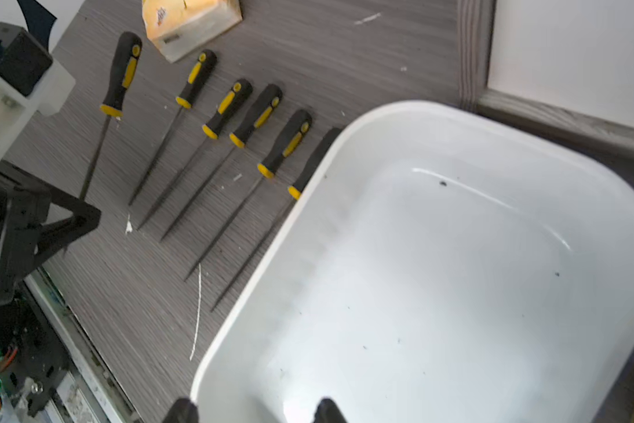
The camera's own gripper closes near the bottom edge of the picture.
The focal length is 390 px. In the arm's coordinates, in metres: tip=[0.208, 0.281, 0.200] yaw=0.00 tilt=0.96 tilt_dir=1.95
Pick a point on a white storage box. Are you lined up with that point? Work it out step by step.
White storage box: at (449, 298)
Going straight down, the gripper lands at: (263, 416)
Offset right in the image ~ 0.038 m
Offset up in the image ~ 0.050 m
Image right, in the arm's axes = (cos(yaw), sin(yaw)) = (cos(0.00), sin(0.00)) = (1.000, 0.000)
Image up, in the arm's axes = (-sin(yaw), cos(yaw)) = (0.000, 1.000)
Move = offset right * image right + offset up * image up = 0.038 * (1.000, 0.000) + 0.050 * (0.000, 1.000) = (0.038, 0.050) m
New position = tip + move = (0.208, 0.281) + (0.038, 0.050) = (0.246, 0.331) m
Distance to move = sqrt(0.038**2 + 0.050**2) = 0.063 m
Lined up (within 0.02 m)? 0.063 >= 0.02, so no
